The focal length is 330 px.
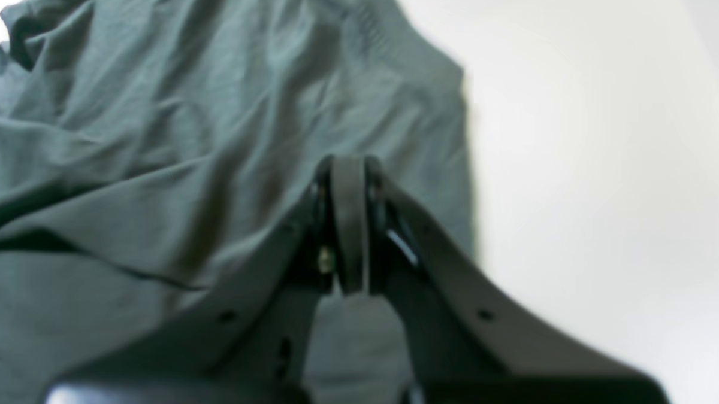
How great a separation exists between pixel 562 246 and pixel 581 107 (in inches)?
3.10

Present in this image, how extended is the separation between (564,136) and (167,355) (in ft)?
0.654

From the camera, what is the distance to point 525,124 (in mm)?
184

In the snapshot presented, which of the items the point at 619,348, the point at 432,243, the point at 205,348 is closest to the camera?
the point at 205,348

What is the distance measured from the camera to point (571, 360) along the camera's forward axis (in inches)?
1.88

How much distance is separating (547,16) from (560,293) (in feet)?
0.536

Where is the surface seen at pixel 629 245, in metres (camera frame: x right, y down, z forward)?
(0.131, 0.021, 0.158)

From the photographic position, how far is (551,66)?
189 millimetres

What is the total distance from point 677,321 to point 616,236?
0.044m

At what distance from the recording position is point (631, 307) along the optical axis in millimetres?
152

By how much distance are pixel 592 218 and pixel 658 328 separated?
5.6 centimetres

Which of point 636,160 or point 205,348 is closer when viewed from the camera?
point 205,348

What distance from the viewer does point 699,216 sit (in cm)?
15.6

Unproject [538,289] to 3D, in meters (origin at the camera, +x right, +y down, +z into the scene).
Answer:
(0.087, 0.043, 0.159)

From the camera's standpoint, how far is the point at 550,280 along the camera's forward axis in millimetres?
160

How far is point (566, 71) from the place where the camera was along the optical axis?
0.612ft

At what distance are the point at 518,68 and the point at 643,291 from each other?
13.4 centimetres

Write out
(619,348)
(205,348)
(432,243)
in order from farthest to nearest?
(619,348)
(432,243)
(205,348)

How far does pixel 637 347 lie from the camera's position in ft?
0.483

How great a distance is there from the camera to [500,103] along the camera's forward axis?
190mm

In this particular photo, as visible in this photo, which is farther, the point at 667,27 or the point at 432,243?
the point at 667,27

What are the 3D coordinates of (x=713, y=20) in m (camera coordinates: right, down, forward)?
(0.196, -0.101, 0.177)
